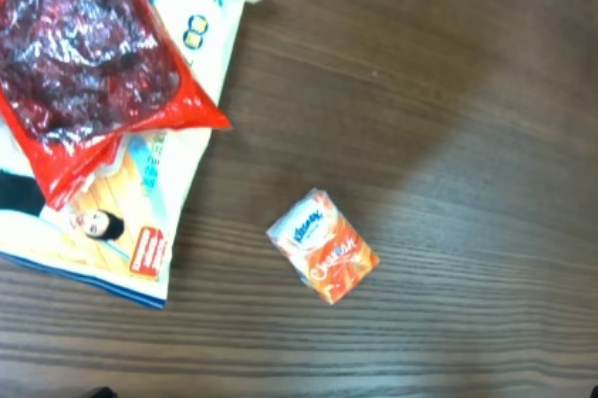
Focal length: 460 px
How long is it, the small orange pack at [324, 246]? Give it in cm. 7.5 cm
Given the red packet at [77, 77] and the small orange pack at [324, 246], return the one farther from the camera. the small orange pack
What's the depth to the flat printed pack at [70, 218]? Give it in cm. 24.3 cm
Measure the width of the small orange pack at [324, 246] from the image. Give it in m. 0.051 m
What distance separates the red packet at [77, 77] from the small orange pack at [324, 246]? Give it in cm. 17.7 cm
